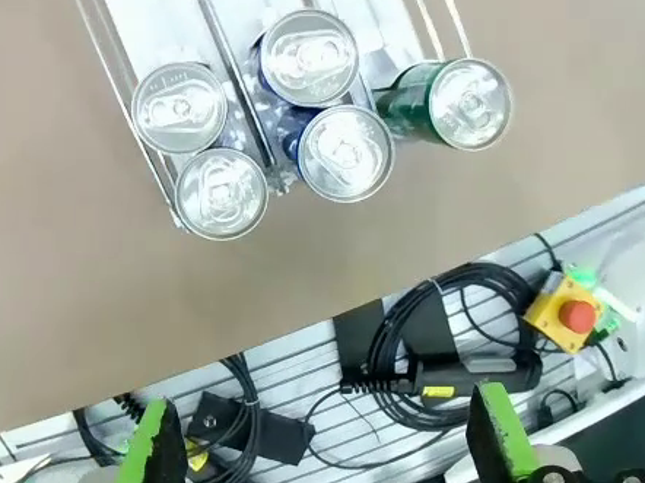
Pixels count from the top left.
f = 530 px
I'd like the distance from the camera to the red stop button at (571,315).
Around 22.2 inches
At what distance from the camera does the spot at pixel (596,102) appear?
Around 17.6 inches
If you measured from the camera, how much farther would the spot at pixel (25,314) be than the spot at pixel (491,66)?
Around 5.2 inches
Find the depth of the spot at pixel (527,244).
Around 24.9 inches
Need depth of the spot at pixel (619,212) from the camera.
Around 25.6 inches
